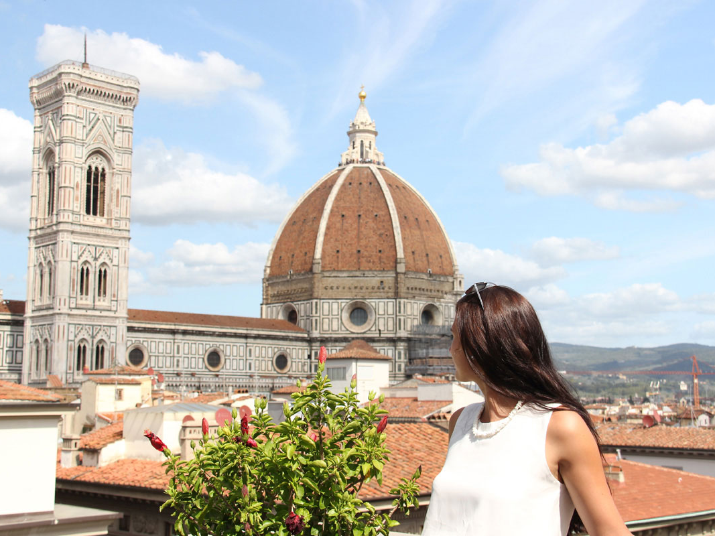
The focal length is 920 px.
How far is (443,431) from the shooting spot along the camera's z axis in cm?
1776

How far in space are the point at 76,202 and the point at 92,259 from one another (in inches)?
161

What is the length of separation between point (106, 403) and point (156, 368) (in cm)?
4177

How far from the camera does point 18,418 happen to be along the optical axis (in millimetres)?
11655

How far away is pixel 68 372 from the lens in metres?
61.3

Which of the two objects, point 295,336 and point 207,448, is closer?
point 207,448

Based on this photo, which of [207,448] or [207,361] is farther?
[207,361]

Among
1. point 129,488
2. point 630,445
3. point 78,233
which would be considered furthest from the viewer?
point 78,233

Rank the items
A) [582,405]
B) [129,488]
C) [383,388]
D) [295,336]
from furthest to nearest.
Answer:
[295,336] → [383,388] → [129,488] → [582,405]

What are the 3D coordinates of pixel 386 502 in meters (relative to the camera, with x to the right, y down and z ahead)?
(0.39, 3.09, 12.13)

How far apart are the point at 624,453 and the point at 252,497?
23.8 m

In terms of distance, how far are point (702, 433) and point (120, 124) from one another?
5078 centimetres

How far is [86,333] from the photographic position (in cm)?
6297

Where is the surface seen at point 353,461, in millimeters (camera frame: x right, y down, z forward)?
(-16, 776, 3695)

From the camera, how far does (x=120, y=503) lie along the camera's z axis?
14504 mm

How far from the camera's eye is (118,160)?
6568 centimetres

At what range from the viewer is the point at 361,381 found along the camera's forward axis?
152 ft

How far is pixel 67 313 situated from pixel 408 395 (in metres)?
31.2

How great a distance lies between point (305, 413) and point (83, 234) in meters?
62.8

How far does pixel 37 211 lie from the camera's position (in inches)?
2582

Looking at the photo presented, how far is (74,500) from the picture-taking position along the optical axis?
16.0 m

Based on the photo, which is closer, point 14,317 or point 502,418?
point 502,418

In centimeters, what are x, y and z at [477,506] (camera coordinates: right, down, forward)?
(32, 63, 244)
